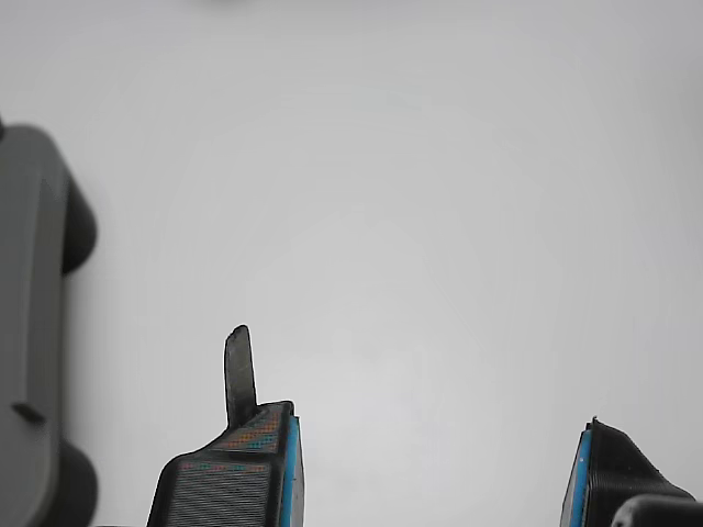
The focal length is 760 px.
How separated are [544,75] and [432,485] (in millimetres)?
210

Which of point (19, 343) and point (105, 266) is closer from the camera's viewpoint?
point (19, 343)

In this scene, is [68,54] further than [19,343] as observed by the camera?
Yes

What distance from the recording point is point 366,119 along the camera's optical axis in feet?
1.14

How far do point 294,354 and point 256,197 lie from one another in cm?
7.5

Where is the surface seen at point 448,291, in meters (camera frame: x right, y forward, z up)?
(0.034, 0.309, -0.004)

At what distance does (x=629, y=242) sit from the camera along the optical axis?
12.59 inches

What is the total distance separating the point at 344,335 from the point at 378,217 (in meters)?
0.06

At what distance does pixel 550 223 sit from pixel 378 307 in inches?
3.38

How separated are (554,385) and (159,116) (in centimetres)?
22.0

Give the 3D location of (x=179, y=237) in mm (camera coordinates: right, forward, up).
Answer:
(-80, 321, 19)

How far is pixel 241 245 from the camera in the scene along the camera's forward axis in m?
0.32

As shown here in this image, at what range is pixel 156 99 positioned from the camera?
35.4 centimetres

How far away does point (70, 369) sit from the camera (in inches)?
11.63

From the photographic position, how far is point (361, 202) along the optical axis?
1.075 ft

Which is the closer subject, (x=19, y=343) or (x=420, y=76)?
(x=19, y=343)

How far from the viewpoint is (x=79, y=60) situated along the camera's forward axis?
36.7cm

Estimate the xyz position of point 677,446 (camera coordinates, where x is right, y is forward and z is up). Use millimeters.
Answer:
(130, 282, -69)

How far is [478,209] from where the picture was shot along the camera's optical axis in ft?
1.07

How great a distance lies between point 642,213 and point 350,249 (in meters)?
0.14

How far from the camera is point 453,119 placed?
347 mm
